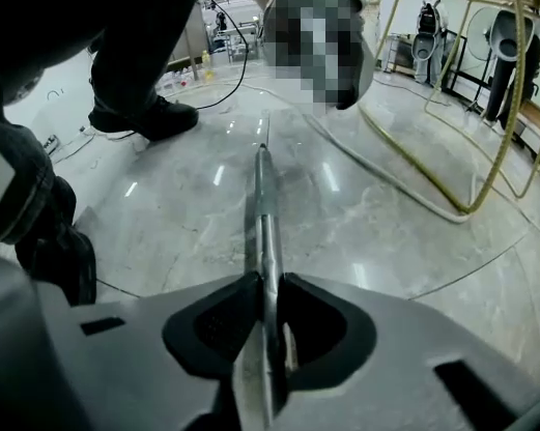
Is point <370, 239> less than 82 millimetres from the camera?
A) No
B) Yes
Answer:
A
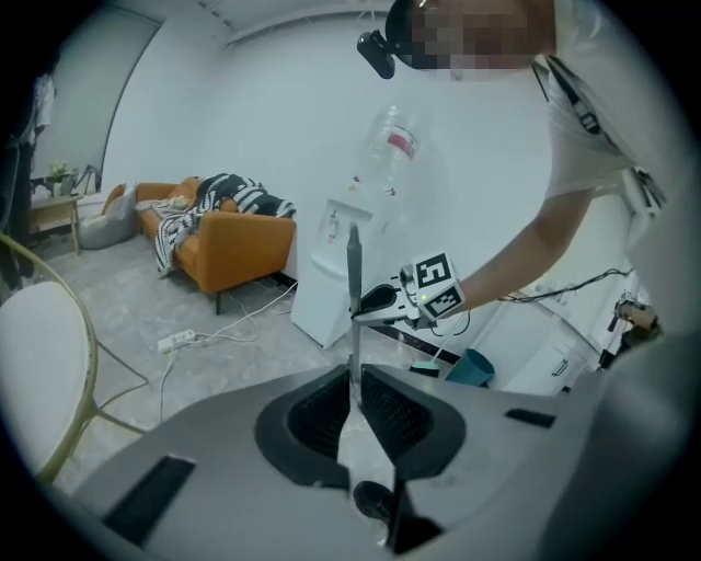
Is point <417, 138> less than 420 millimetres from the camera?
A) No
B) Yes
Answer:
A
